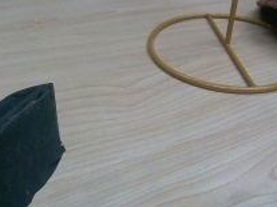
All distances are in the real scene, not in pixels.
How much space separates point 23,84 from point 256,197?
0.625 ft

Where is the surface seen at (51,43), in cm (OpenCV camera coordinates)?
(-8.7, -6.1, 30.0)

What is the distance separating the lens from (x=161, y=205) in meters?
0.153

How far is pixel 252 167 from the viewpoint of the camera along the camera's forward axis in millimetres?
169

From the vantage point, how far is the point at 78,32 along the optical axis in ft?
1.043

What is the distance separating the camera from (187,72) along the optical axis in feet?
0.822

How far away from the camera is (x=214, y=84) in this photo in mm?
230

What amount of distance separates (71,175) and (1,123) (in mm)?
106

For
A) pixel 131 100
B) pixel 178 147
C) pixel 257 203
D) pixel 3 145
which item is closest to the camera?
pixel 3 145

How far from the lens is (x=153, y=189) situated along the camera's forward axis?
0.161 m

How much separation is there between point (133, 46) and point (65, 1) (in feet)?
0.526

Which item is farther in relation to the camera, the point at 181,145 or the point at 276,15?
the point at 276,15

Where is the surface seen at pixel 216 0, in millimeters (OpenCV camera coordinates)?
(111, -147, 396)

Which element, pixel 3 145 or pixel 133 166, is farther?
pixel 133 166

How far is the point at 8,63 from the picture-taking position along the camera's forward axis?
0.883 ft

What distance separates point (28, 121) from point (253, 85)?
195 millimetres

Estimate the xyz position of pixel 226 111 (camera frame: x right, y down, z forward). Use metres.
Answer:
(0.066, 0.006, 0.210)

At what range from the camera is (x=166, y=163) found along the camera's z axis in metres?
0.174

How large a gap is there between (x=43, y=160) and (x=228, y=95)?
0.172 meters

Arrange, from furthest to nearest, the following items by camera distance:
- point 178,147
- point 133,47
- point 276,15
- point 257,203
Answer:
point 276,15, point 133,47, point 178,147, point 257,203

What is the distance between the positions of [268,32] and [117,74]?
18.4 cm

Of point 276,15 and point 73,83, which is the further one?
point 276,15

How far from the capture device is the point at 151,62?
267 millimetres
